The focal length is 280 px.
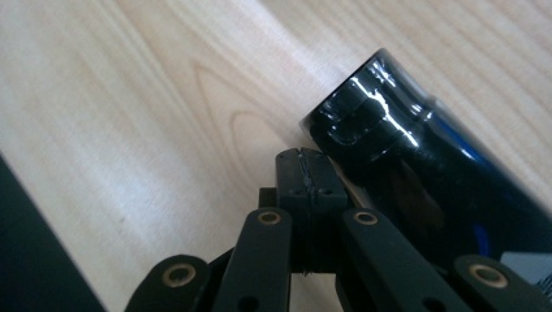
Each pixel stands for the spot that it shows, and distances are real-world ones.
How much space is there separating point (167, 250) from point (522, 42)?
172mm

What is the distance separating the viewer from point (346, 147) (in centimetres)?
9.1

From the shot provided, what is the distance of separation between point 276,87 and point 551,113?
11.0 centimetres

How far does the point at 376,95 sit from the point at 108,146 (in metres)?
0.119

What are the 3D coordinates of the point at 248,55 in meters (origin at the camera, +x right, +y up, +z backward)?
(-0.012, 0.045, -0.126)

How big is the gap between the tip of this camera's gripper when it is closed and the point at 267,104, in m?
0.035

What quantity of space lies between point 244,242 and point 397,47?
104 millimetres

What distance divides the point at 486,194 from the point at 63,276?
0.581 feet

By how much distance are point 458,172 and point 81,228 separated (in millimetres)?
157

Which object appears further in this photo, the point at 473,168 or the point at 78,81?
the point at 78,81

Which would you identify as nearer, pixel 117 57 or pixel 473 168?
pixel 473 168

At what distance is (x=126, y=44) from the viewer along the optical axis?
5.25 inches

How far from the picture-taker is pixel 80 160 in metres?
0.132

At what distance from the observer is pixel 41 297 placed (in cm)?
13.1

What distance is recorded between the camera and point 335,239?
78mm

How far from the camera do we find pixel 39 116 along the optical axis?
13.6 cm

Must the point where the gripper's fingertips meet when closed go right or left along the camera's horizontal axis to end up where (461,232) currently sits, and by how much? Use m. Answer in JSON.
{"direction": "right", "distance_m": 0.045}

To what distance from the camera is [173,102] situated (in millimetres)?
129

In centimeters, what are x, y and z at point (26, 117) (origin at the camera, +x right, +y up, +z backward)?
(-12.1, 1.9, -13.7)

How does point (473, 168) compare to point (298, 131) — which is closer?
point (473, 168)

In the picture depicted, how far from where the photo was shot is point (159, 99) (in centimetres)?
13.0

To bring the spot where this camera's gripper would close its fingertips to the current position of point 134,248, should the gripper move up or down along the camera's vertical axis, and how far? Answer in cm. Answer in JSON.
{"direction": "down", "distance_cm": 3.3}

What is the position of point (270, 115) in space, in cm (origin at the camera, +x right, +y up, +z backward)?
(-0.2, 1.8, -12.3)

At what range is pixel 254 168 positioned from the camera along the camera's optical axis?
0.402ft

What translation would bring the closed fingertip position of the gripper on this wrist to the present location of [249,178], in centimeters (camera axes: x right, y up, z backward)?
(-2.0, -0.1, -1.0)
